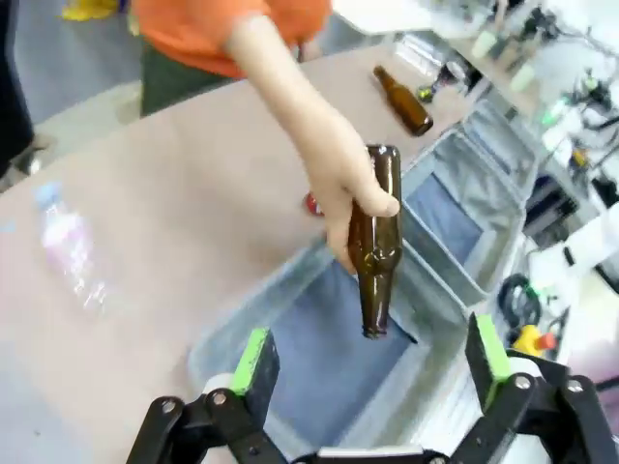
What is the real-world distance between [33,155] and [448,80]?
1621mm

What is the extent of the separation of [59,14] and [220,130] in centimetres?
252.1

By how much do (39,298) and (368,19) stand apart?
117.1cm

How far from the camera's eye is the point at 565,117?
1485 millimetres

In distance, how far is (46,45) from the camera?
152.8 cm

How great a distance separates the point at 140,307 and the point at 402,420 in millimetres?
334

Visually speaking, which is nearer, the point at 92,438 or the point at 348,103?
the point at 92,438

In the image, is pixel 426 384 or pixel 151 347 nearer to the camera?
pixel 151 347

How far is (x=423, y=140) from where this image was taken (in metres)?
0.723

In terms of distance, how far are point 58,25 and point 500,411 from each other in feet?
9.256

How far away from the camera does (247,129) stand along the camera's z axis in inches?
21.00

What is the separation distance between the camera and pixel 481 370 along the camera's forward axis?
0.348 ft

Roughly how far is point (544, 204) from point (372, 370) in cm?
221.5

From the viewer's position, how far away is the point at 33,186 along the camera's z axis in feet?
1.144

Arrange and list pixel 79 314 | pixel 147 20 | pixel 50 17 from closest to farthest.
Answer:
pixel 79 314
pixel 147 20
pixel 50 17

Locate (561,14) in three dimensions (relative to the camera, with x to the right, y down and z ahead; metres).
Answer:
(1.183, -1.048, 1.090)

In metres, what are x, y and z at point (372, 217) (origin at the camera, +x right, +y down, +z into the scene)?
(0.052, -0.017, 0.285)

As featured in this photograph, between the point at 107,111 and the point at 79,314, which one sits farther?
the point at 107,111

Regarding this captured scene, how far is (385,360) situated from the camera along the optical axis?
0.427 metres

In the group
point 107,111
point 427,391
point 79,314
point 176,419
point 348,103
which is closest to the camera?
point 176,419

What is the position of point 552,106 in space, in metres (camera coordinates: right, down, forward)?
(1.741, -0.938, 1.966)

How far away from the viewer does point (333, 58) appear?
748 millimetres

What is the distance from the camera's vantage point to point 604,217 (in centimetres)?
66.7
